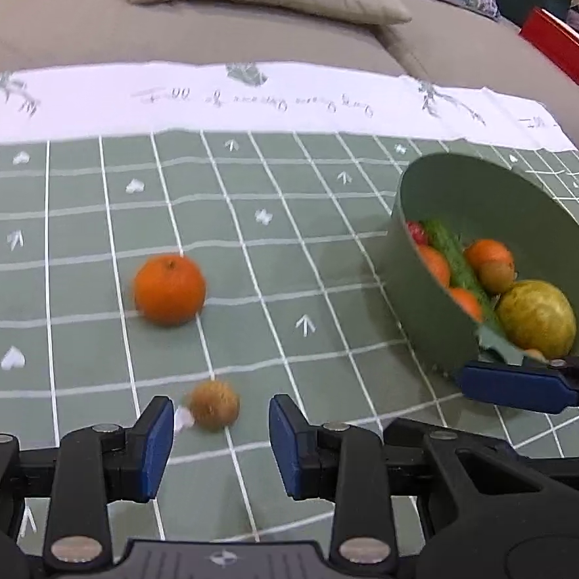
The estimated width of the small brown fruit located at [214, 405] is 2.8 centimeters.
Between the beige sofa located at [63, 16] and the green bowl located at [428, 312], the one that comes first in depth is the green bowl.
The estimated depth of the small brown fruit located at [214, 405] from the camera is 25.7 centimeters.
